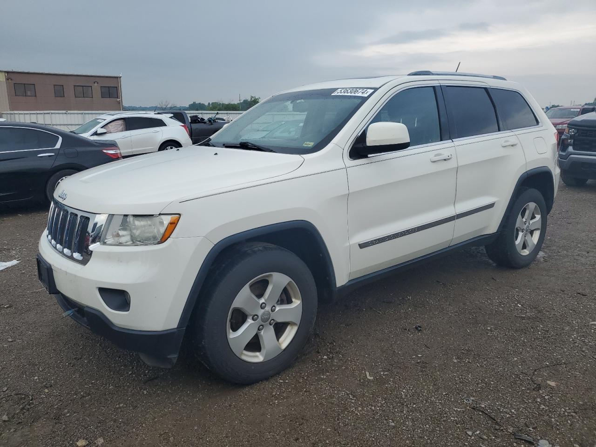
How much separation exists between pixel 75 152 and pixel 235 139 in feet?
16.8

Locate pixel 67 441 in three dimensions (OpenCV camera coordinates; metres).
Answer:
(-1.17, 1.11, 2.47)

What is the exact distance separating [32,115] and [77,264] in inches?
988

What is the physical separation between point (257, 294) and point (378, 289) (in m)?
1.85

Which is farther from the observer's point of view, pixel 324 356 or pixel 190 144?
pixel 190 144

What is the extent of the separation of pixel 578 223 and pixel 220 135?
5503mm

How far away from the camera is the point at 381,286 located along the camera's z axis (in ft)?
14.9

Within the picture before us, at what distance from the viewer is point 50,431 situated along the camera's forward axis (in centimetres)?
255

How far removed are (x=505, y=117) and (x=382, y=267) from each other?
2.15 meters

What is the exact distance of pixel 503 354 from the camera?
10.8 ft

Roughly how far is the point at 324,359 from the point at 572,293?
8.33ft

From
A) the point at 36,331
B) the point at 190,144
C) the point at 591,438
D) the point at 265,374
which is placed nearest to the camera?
the point at 591,438

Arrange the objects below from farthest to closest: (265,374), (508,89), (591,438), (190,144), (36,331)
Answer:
1. (190,144)
2. (508,89)
3. (36,331)
4. (265,374)
5. (591,438)

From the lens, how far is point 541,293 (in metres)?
4.37

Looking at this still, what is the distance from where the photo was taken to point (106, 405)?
2.79 metres

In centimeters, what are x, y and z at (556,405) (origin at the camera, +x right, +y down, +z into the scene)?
(144, 101, 272)

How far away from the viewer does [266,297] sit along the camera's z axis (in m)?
2.83

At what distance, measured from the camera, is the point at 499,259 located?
4.80 meters

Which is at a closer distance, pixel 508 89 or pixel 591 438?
pixel 591 438

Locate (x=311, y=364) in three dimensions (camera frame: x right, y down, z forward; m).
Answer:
(0.09, 0.92, 3.19)

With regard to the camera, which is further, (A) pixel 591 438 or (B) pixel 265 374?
(B) pixel 265 374

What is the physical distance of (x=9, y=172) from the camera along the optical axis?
7207 mm

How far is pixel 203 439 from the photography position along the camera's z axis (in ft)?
8.13
